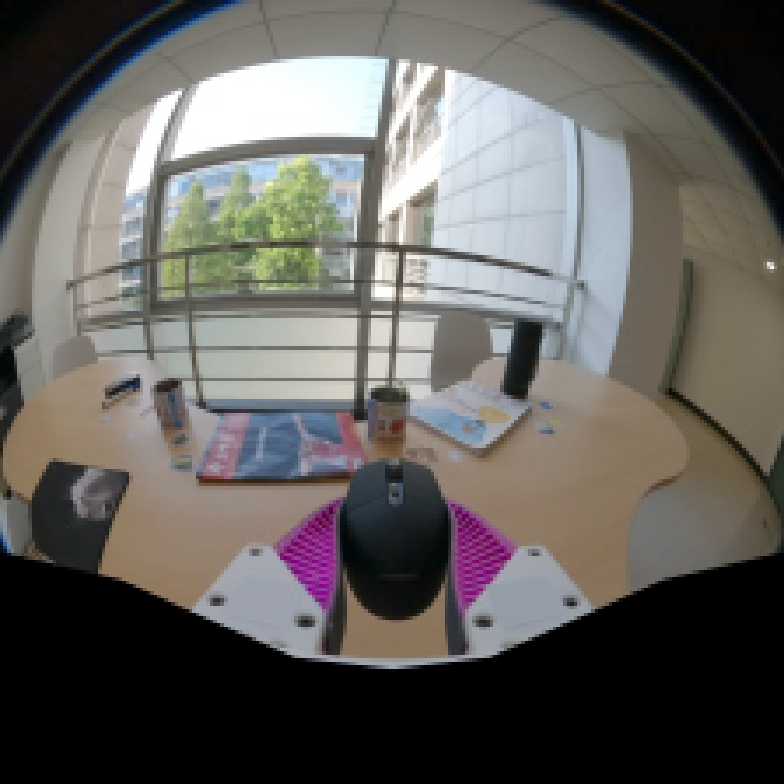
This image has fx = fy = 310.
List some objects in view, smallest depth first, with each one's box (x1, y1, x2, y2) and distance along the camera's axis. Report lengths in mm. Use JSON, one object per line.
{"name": "tin can", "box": [154, 378, 189, 430], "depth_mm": 468}
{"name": "red and blue magazine", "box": [196, 413, 364, 483], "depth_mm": 487}
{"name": "tin can", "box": [368, 385, 410, 441], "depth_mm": 518}
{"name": "white illustrated book", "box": [410, 382, 532, 452], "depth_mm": 659}
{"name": "black cylindrical speaker", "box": [500, 318, 542, 399], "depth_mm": 745}
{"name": "white chair", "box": [430, 312, 494, 392], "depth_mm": 1510}

